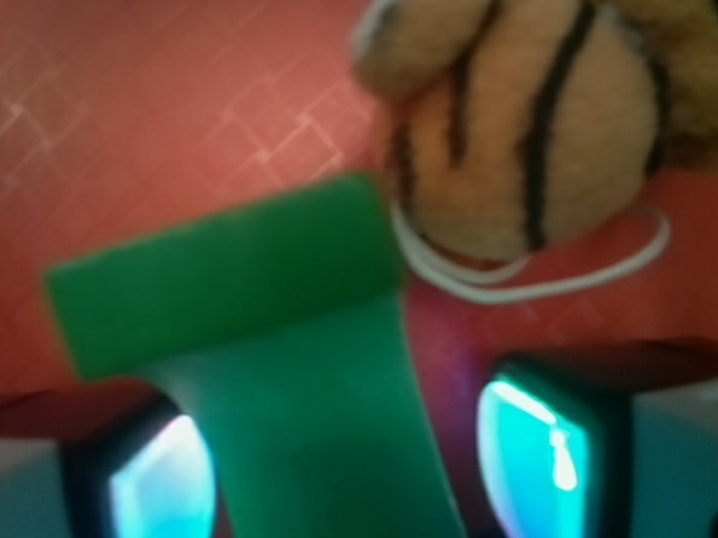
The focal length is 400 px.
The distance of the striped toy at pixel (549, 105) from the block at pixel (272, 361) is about 40 millimeters.
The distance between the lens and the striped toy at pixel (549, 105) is 35 millimeters.
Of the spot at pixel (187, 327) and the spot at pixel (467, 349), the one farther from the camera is the spot at pixel (467, 349).
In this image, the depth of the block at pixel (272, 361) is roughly 49 millimeters.
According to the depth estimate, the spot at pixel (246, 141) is 63 millimeters from the camera.
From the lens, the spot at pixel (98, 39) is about 60 millimeters away.
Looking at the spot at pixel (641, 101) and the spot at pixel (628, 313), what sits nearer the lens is the spot at pixel (641, 101).
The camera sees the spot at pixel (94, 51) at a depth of 60 millimeters.
